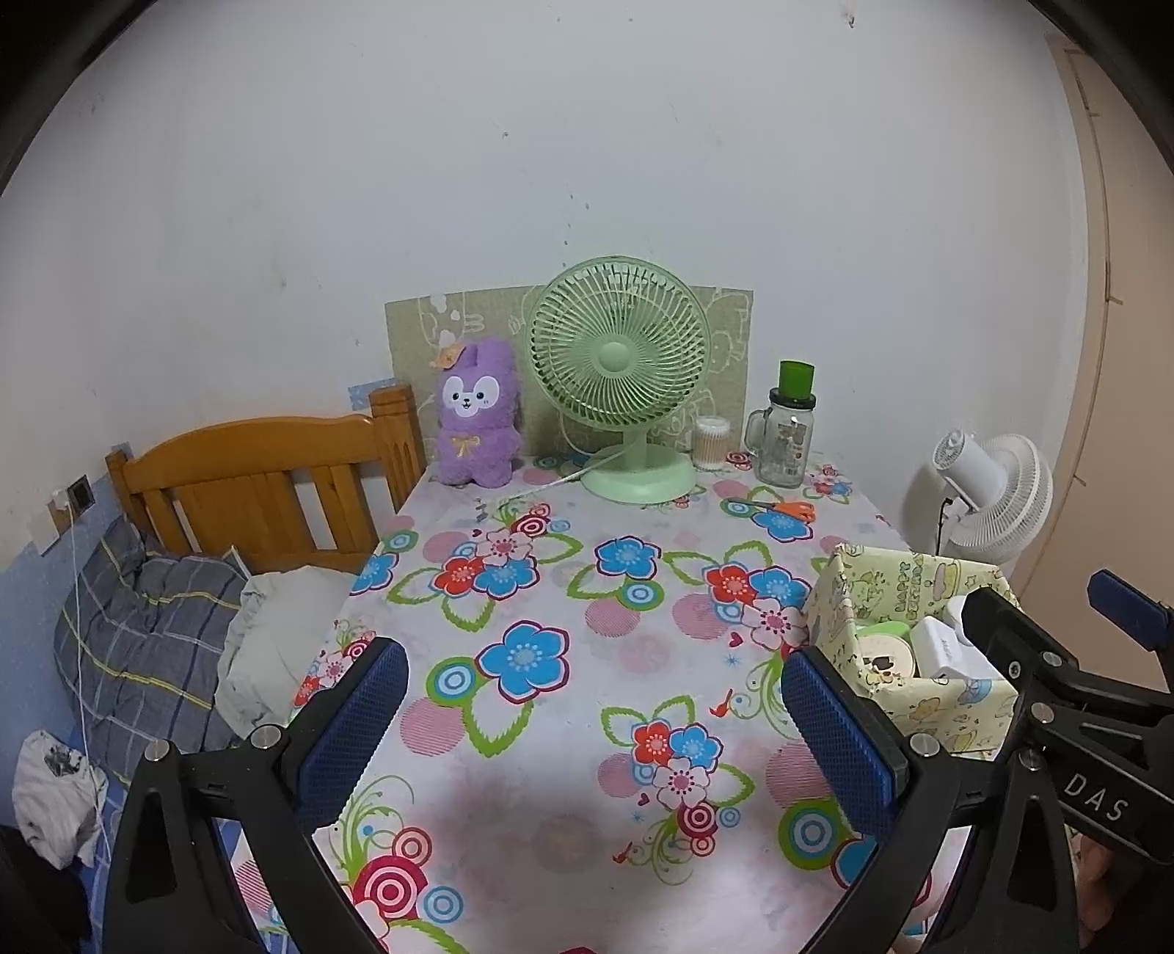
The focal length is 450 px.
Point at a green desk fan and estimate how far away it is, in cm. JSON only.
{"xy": [617, 336], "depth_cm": 46.5}
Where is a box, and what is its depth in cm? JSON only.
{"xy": [866, 584], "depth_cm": 35.5}
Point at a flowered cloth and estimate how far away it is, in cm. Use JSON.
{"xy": [593, 770], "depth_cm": 29.2}
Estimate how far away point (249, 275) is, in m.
0.553
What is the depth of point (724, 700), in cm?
33.9
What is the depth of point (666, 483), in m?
0.633
